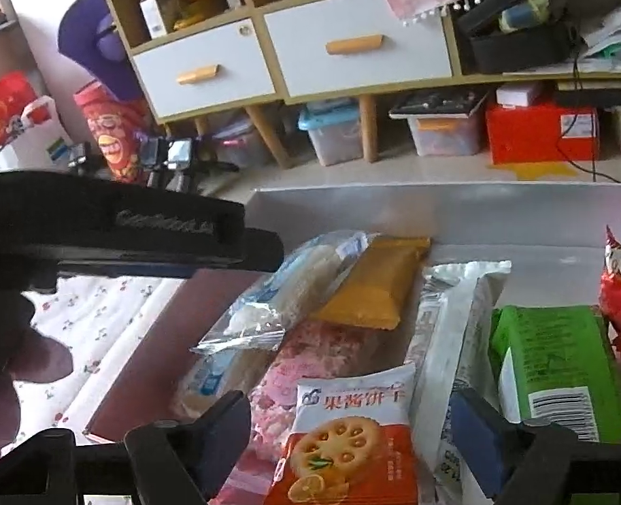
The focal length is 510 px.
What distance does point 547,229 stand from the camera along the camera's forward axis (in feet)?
0.90

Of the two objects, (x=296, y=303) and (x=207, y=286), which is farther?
(x=207, y=286)

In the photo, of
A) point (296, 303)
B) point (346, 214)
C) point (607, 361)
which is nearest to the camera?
point (607, 361)

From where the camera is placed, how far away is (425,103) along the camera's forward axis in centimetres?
100.3

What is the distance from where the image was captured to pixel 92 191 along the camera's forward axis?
0.12m

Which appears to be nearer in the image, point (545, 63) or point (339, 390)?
point (339, 390)

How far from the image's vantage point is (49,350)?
15.0 cm

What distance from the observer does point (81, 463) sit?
0.08 m

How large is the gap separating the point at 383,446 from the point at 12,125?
176.2 centimetres

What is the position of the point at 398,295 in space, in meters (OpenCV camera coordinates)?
(0.044, 0.021, 0.249)

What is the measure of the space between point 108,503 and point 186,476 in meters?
0.19

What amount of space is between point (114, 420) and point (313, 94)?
37.45 inches

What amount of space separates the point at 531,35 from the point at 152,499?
3.075 ft

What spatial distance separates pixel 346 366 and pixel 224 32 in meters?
1.00

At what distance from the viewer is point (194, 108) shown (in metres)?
1.20

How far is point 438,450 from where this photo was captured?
6.63 inches

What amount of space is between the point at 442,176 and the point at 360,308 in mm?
842

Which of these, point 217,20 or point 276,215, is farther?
point 217,20

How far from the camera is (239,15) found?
3.308ft

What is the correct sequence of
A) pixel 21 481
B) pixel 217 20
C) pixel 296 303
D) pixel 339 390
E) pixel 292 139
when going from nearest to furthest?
pixel 21 481
pixel 339 390
pixel 296 303
pixel 217 20
pixel 292 139

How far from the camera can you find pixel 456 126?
1014 millimetres

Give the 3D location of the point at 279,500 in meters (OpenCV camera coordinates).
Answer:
(-0.012, 0.082, 0.154)

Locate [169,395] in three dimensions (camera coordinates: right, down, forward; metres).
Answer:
(-0.074, 0.072, 0.249)
